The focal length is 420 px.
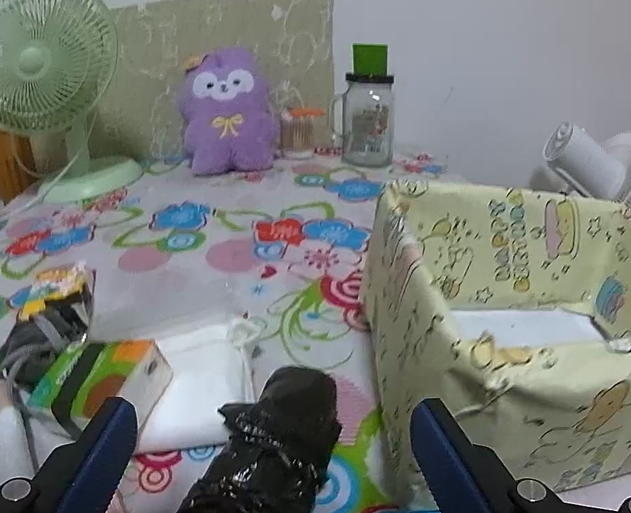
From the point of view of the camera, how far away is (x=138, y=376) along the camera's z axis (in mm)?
184

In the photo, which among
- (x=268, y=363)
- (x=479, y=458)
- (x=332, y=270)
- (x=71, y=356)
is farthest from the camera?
(x=332, y=270)

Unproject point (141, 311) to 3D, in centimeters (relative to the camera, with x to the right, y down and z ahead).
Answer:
(-13.0, 4.0, 29.4)

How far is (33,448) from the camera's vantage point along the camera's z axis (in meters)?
0.179

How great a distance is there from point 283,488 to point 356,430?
2.83 inches

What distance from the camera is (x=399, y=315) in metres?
0.173

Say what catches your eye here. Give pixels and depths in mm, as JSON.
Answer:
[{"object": "black bag roll", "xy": [270, 481], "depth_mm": 147}, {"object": "yellow box", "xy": [550, 371], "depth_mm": 110}]

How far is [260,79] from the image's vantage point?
2.048 ft

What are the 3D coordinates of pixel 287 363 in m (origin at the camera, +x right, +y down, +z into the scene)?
(-0.017, 0.066, 0.256)

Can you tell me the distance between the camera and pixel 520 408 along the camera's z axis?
11.4cm

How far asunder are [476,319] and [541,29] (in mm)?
764

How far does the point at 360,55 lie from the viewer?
0.572 m

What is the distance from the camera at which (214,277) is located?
13.60 inches

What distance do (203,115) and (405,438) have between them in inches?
21.69

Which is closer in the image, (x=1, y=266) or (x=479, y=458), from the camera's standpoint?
(x=479, y=458)

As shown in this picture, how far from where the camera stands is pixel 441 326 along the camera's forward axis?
0.129m

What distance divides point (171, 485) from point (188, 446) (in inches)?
0.91

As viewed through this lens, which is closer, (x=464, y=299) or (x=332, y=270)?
(x=464, y=299)
